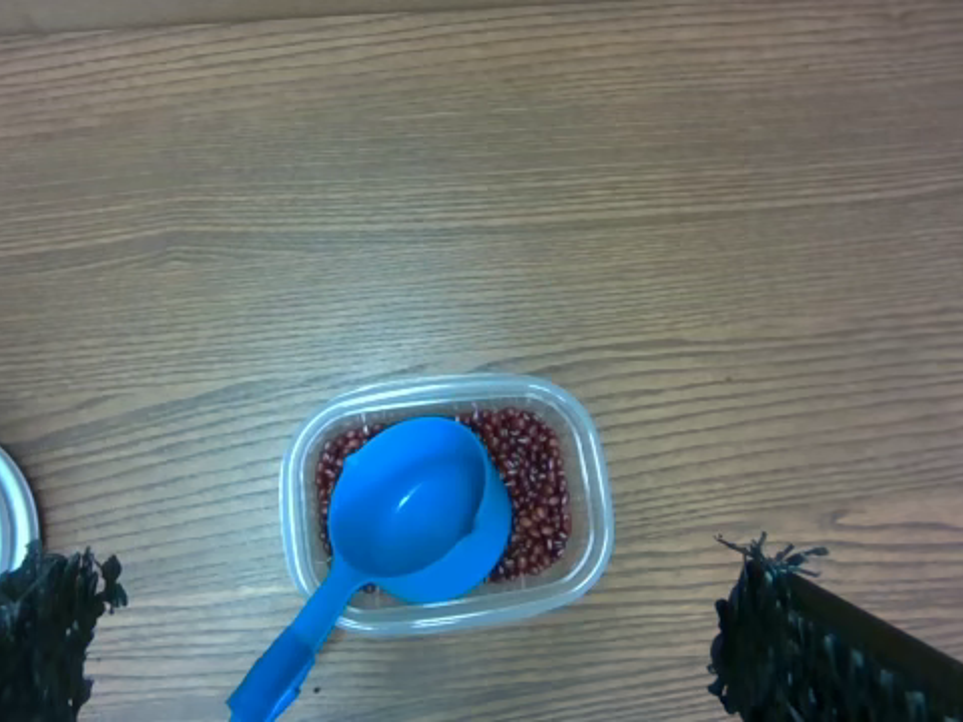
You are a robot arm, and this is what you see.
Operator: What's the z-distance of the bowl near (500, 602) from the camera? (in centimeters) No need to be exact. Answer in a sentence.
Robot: Its depth is about 31 centimeters.
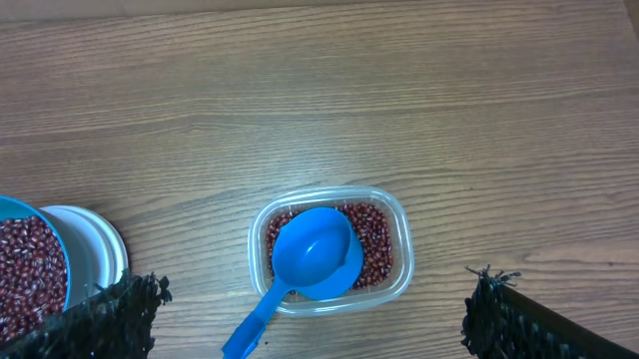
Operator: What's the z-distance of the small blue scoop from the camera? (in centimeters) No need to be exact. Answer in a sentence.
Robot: Its depth is about 28 centimeters.
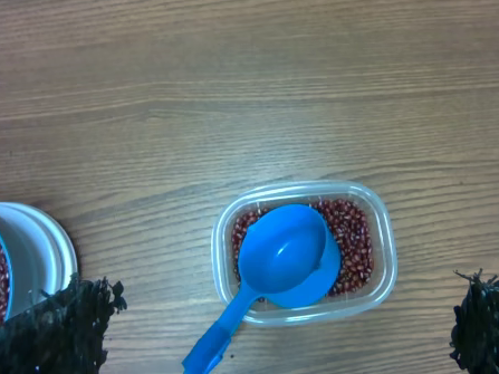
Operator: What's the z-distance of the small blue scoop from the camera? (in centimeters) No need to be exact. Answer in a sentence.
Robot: Its depth is about 28 centimeters.
